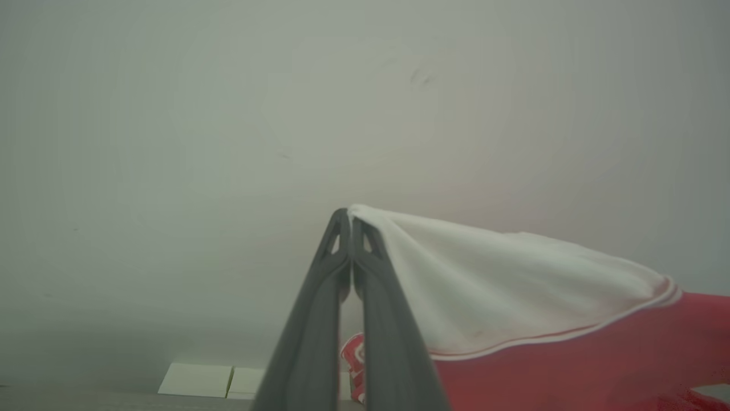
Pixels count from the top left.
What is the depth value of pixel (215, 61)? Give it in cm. 24.7 cm.
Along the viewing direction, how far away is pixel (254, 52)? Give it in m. 0.245 m.
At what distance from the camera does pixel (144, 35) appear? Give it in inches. 9.3 in.
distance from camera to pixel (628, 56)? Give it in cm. 32.2 cm.
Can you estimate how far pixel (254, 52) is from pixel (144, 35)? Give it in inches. 3.8 in.
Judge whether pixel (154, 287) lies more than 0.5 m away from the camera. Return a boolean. False
